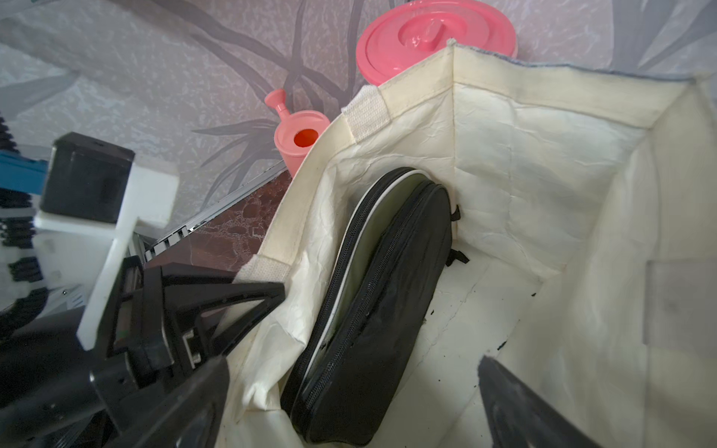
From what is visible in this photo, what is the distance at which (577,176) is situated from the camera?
0.667ft

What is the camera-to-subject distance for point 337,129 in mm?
210

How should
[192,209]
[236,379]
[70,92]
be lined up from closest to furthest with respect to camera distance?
[236,379], [70,92], [192,209]

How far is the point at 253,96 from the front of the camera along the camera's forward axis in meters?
0.480

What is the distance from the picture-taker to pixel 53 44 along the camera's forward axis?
306 millimetres

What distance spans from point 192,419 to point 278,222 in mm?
133

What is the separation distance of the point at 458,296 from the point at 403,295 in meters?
0.162

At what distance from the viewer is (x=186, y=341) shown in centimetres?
15.1

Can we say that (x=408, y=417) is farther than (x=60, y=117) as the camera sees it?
No

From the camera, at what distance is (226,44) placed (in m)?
0.405

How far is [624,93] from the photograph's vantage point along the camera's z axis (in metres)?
0.154

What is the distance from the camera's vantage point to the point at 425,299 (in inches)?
13.12

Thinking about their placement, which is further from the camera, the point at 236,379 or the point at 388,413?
the point at 388,413

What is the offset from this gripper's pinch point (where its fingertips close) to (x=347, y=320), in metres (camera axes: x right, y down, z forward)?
(-0.004, 0.026, 0.123)

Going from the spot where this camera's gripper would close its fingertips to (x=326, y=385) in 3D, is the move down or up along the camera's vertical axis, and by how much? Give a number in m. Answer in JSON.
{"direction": "down", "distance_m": 0.069}

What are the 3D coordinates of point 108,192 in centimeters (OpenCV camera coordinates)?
(-11.0, -1.4, 11.3)

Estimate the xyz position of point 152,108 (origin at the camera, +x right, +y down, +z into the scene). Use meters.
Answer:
(-0.317, -0.175, 0.402)

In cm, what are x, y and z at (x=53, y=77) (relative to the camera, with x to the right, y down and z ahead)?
(-38.2, -17.8, 32.2)

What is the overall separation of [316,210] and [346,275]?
0.194 feet

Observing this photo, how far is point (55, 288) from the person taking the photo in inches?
4.96

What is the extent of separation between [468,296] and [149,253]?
1.937ft

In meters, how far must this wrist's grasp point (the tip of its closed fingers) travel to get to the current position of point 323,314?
0.122

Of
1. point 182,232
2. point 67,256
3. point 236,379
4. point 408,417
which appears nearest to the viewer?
point 67,256

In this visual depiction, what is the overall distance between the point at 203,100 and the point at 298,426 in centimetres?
47.7

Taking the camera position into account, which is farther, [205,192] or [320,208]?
[205,192]

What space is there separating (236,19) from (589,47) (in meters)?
0.528

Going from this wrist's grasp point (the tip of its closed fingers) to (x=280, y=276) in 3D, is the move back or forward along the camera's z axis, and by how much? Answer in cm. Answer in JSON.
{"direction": "forward", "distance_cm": 10.2}
